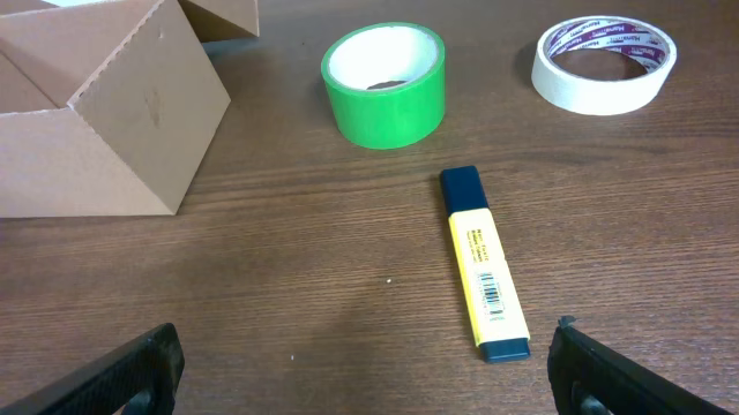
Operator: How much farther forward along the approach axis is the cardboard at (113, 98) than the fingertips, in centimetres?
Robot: around 15.7 centimetres
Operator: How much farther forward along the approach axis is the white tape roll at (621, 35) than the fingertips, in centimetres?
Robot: around 25.2 centimetres
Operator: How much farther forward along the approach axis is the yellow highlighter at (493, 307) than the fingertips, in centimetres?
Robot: around 7.8 centimetres
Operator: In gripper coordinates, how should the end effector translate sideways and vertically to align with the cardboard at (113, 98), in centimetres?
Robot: left: 15.3 centimetres, then up: 3.7 centimetres
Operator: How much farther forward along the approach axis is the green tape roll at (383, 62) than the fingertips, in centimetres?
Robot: around 25.8 centimetres
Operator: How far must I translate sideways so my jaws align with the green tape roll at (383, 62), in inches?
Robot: right: 0.5 inches
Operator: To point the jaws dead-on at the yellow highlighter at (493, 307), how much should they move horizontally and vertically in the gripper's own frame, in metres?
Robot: right: 0.063 metres, then down: 0.053 metres
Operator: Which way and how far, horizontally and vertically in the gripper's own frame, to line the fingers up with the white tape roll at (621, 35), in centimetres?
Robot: right: 20.0 centimetres, then up: 7.3 centimetres
